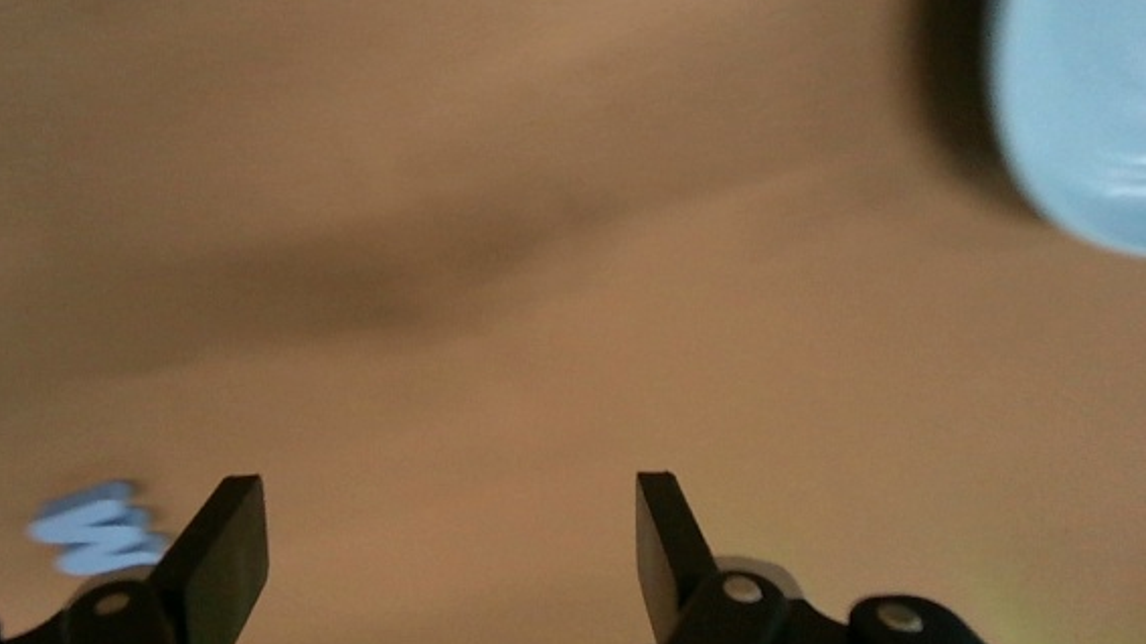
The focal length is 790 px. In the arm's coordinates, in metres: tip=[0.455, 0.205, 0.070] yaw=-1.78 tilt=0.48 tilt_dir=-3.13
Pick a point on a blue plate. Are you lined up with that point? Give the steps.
Blue plate: at (1068, 25)
Spot straight below the gripper: (431, 281)
Offset right in the picture ≈ 0.165 m
Offset up in the picture ≈ 0.070 m
Picture right, in the arm's axes = (cos(yaw), sin(yaw)) = (cos(-1.78), sin(-1.78)) = (-0.208, -0.978)
Picture up, in the arm's axes = (-sin(yaw), cos(yaw)) = (0.978, -0.208)
Move = offset right * picture right + offset up * picture up = 0.165 * (-0.208, -0.978) + 0.070 * (0.978, -0.208) = (0.034, -0.176) m
New position = tip + move = (0.455, 0.205) + (0.034, -0.176) = (0.489, 0.029) m
Length of the move = sqrt(0.034^2 + (-0.176)^2) = 0.179 m
Lined up (within 0.02 m)? 0.179 >= 0.02, so no
